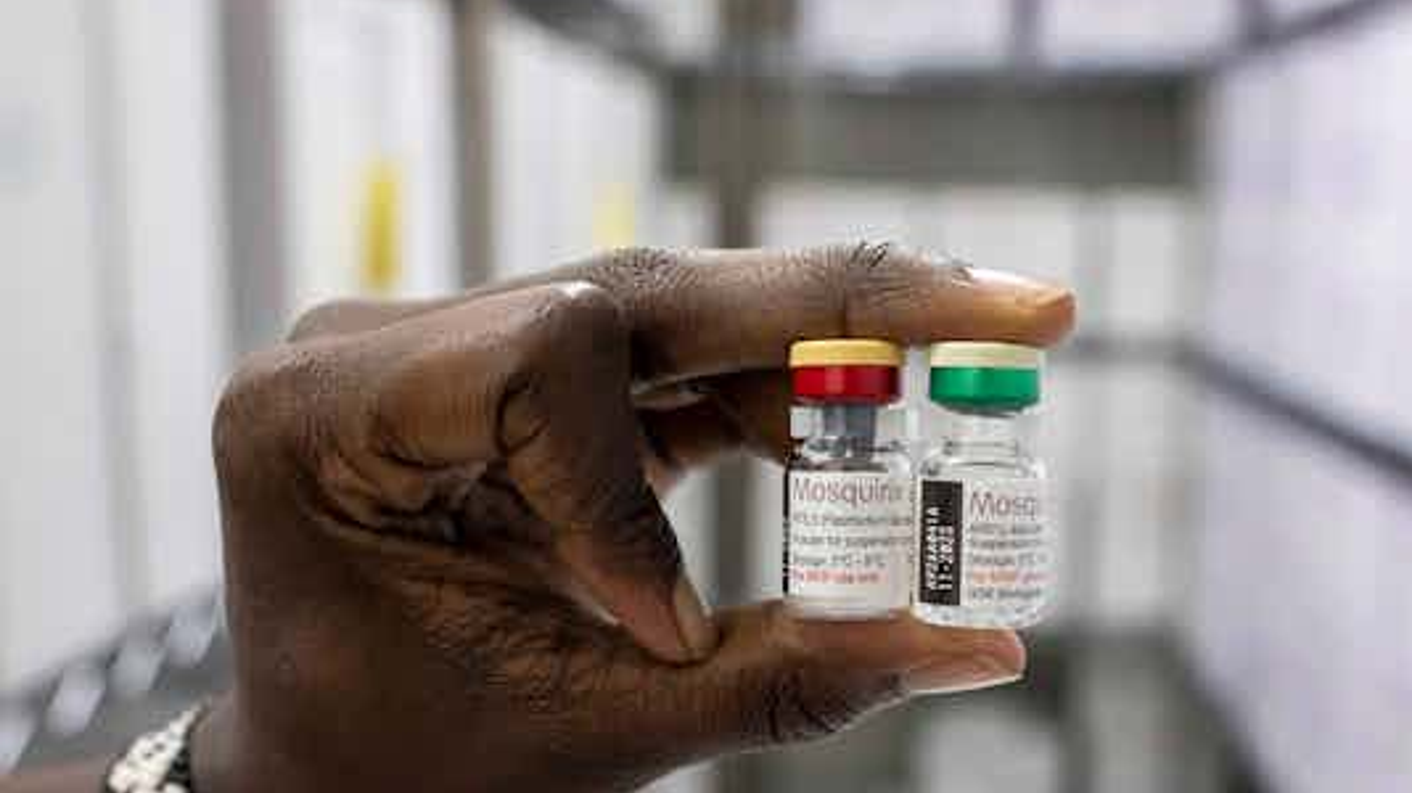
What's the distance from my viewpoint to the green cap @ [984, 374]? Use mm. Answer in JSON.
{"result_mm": 313}
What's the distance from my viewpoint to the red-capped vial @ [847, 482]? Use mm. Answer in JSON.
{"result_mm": 313}
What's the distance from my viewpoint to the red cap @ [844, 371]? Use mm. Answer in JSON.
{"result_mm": 313}
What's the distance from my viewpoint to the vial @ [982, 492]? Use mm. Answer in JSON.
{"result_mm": 313}
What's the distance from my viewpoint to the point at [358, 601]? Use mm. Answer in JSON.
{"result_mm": 330}
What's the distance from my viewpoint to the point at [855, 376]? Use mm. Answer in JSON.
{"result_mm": 313}
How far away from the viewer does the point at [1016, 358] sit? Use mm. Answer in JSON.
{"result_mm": 315}
